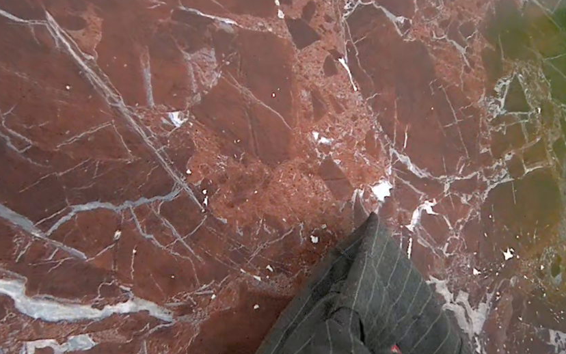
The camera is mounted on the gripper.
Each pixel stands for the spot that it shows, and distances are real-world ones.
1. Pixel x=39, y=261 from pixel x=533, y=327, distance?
About 42.8 centimetres.
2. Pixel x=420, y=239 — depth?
About 38.6 centimetres.
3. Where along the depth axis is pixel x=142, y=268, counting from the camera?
About 25.9 centimetres.
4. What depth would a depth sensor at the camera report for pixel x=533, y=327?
About 44.2 centimetres.
